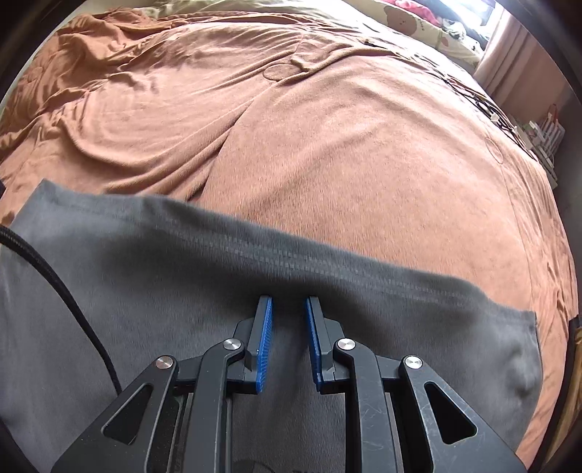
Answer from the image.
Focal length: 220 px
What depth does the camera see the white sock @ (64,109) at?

I don't see the white sock anywhere in the frame.

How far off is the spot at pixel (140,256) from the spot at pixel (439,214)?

About 228 millimeters

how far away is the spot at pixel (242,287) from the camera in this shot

About 126 millimeters

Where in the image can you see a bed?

(327,145)

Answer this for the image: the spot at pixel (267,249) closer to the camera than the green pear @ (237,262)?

I'd need a view that shows the green pear, and this one doesn't.

